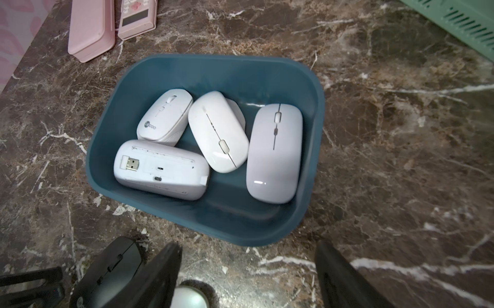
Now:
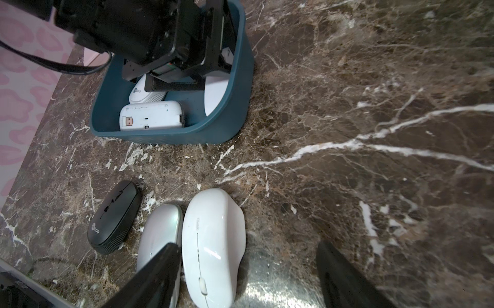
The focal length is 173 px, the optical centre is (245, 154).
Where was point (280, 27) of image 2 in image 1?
[337, 93]
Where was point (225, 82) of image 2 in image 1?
hidden
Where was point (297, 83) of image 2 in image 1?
[354, 174]
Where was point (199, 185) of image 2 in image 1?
[225, 269]
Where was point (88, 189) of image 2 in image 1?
[67, 226]
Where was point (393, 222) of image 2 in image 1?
out of view
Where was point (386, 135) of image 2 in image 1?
[456, 274]
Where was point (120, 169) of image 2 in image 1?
[114, 212]
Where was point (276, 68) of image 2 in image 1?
[330, 145]
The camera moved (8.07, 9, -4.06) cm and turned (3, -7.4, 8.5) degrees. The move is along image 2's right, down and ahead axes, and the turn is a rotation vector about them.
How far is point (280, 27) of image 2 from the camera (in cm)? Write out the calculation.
Same point in image 1: (337, 93)
Lens distortion: small, but non-square pixels can throw off triangulation
Depth ≈ 24.4 cm
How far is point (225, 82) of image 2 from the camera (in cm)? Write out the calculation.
Same point in image 1: hidden, so can't triangulate
Depth ≈ 21.8 cm
